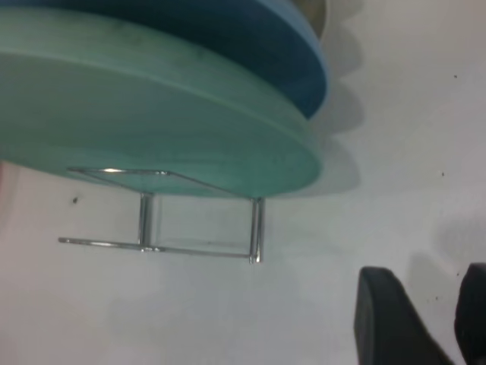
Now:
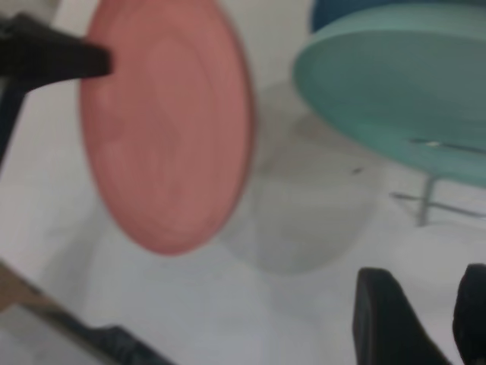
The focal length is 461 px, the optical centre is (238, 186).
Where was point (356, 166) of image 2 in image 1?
[72, 195]
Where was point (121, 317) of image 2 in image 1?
out of view
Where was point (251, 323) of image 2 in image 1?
out of view
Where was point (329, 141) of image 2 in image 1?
[39, 171]
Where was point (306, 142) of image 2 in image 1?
[14, 176]
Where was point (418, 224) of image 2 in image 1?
[142, 247]
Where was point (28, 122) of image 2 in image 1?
out of view
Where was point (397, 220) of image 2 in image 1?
[122, 248]
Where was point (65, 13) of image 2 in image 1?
out of view
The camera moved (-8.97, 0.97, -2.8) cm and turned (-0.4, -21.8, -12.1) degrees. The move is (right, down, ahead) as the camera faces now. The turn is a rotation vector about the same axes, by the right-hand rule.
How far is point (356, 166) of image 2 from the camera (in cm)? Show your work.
Match in image 1: (72, 195)
Lens distortion: small
Without the rotation = (72, 195) rotated by (0.4, 21.8, 12.1) degrees = (255, 176)
Shift in x = 255 - 356 = -101 px
Pixels from centre = 255 - 238 = 17 px
Depth = (focal length * move right - pixels from centre * move ahead) / shift = (461 * (-8.97) - 17 * (-2.8)) / (-101) = (-4135.17 - (-47.6)) / (-101) = -4087.57 / (-101) = 40.5 cm
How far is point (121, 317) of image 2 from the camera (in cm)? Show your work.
Match in image 1: out of view, so can't triangulate
Estimated depth ~ 55.7 cm
